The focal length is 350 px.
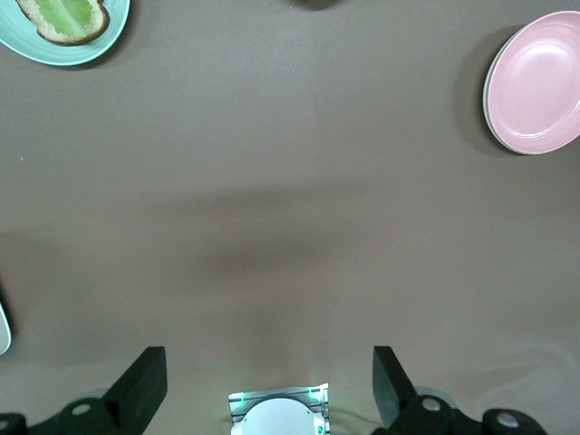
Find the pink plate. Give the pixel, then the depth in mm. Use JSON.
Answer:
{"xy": [536, 83], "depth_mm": 535}

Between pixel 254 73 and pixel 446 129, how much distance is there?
1.016ft

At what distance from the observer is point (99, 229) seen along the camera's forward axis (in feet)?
1.823

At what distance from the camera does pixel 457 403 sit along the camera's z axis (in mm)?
732

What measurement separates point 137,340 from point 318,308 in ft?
1.078

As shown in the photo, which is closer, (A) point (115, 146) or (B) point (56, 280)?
(A) point (115, 146)

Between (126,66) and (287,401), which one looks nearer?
(126,66)

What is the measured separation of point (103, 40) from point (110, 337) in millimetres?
478

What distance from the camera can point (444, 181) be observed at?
58.0cm

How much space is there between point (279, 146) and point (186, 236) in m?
0.209

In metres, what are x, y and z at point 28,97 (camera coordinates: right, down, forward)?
(-0.372, -0.175, 0.490)

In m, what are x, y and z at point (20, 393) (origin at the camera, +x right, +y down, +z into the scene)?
(-0.497, 0.314, 0.637)

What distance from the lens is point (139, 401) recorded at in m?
0.124

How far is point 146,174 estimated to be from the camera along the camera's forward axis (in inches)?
21.08

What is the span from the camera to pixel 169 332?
623mm

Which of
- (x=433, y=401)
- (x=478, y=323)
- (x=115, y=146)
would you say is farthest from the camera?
(x=478, y=323)

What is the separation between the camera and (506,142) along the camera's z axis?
0.548m

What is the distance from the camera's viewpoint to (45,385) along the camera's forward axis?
636 mm
